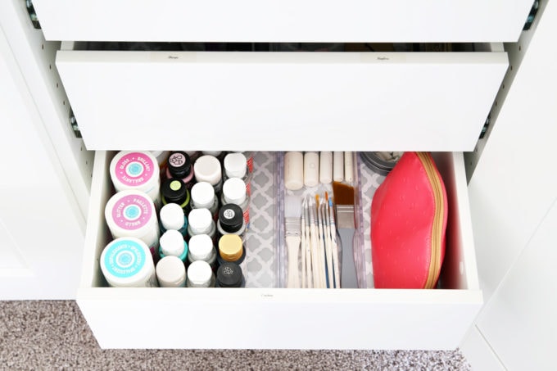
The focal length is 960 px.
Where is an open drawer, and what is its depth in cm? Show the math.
Pixel: (283, 98)
Opposite edges: (70, 98), (492, 98)
Size in the image = 492 − 70 = 422 px
Physical size ≈ 52.0 cm
Depth = focal length × physical size ÷ size in the image = 960 × 52.0 ÷ 422 = 118.3 cm
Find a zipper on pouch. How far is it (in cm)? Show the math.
Pixel: (436, 218)
Opposite edges: (426, 152), (432, 287)
Size in the image = √((432 − 426)² + (287 − 152)²) = 135 px
Physical size ≈ 17.4 cm
Depth = focal length × physical size ÷ size in the image = 960 × 17.4 ÷ 135 = 123.7 cm
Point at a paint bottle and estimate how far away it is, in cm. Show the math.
Pixel: (133, 218)
Opposite edges: (113, 195), (158, 246)
Size in the image = √((158 − 113)² + (246 − 195)²) = 68 px
Physical size ≈ 9.0 cm
Depth = focal length × physical size ÷ size in the image = 960 × 9.0 ÷ 68 = 127.1 cm
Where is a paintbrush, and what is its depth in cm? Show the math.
Pixel: (346, 232)
Opposite edges: (341, 183), (350, 287)
Size in the image = √((350 − 341)² + (287 − 183)²) = 104 px
Physical size ≈ 15.4 cm
Depth = focal length × physical size ÷ size in the image = 960 × 15.4 ÷ 104 = 142.2 cm
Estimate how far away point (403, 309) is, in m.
1.220
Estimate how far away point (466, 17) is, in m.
1.096
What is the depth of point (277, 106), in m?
1.195
